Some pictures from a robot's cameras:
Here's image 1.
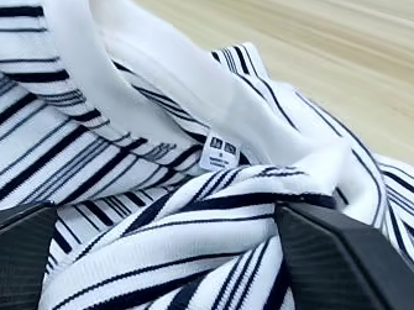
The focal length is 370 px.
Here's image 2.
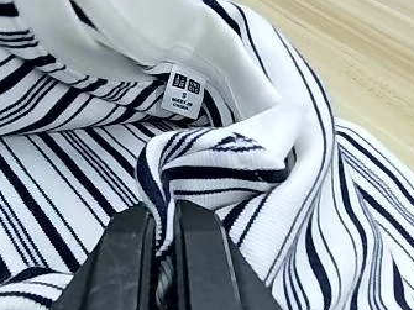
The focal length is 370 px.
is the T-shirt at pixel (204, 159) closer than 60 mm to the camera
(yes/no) No
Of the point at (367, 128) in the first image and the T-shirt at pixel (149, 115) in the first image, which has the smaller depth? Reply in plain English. The T-shirt at pixel (149, 115) in the first image is closest.
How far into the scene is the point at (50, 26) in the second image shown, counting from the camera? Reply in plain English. It's about 110 mm away.
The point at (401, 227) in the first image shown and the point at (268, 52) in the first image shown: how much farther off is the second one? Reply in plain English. 151 mm behind.
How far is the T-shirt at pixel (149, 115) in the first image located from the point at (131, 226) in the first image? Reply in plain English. Around 47 mm, point to point.
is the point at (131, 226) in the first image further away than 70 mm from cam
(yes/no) Yes
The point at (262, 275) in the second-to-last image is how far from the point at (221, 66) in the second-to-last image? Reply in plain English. Looks like 72 mm.
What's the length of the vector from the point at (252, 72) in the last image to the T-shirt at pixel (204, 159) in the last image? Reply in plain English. They're about 41 mm apart.
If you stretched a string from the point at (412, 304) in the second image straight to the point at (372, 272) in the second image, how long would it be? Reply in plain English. Roughly 15 mm.
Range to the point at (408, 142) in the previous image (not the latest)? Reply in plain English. Around 208 mm.
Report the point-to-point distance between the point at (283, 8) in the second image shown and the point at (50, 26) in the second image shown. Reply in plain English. roughly 241 mm
